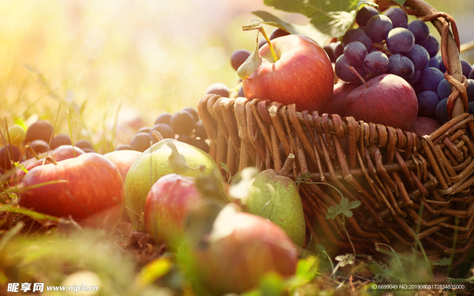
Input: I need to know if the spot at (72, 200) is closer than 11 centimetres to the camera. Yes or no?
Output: no
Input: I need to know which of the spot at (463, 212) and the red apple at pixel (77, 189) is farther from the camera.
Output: the spot at (463, 212)
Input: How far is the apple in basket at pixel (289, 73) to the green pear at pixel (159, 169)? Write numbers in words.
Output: thirteen centimetres
